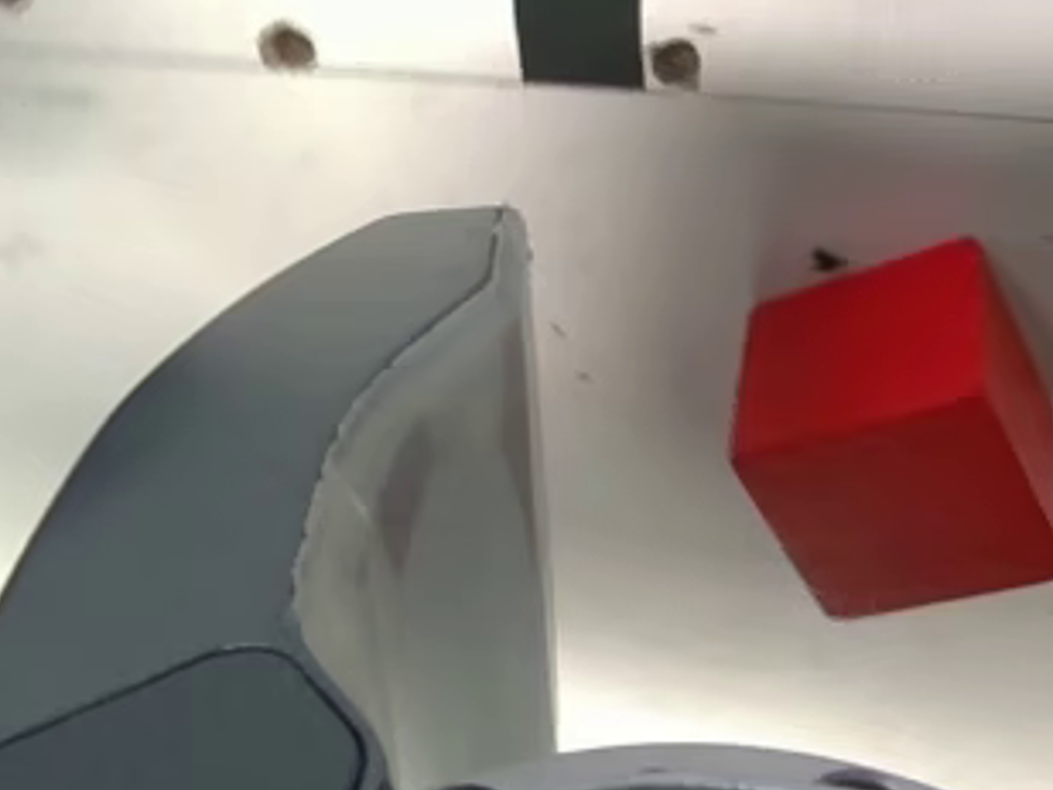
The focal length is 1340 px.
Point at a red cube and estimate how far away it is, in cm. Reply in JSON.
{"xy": [897, 442], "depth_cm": 19.7}
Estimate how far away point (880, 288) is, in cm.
21.7
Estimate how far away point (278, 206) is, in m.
0.244
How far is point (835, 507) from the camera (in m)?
0.208
